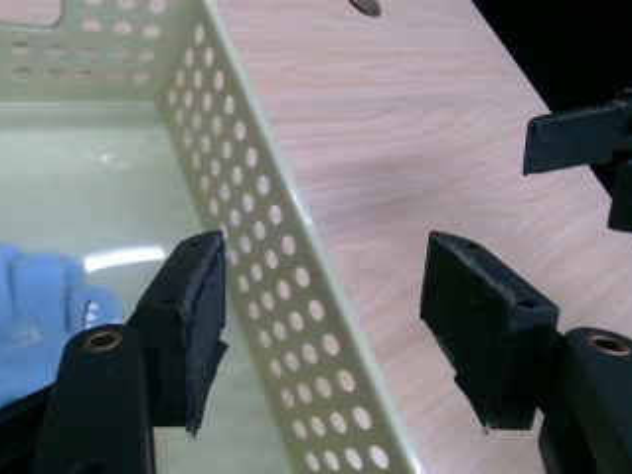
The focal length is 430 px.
If I drew a straight line from the surface at (232, 141) to the surface at (354, 226), how long would it be, in centimeters?
Answer: Best guess: 12.9 centimeters.
If I drew a straight line from the surface at (38, 311) to the surface at (129, 425), how long would it be, in centimeters?
Answer: Best guess: 15.0 centimeters.
If I drew a straight line from the surface at (251, 352) to the surface at (234, 228), how long would it be, in centimeters?
Answer: Best guess: 6.6 centimeters.
Identify the one closer to the camera: the surface at (129, 425) or the surface at (382, 338).
Answer: Going with the surface at (129, 425).
Which one's nearer, the surface at (354, 226) or the surface at (232, 141)?
Answer: The surface at (232, 141).
Report the depth value at the surface at (38, 311). I need it in centimeters.
Answer: Its depth is about 16.8 centimeters.
How far does the surface at (234, 228) lie from the point of view of this shot, in centimeters?
Answer: Around 21.7 centimeters.
How far from the camera would you say the surface at (251, 352) is, in centimeters?
Answer: Somewhere near 22.3 centimeters.
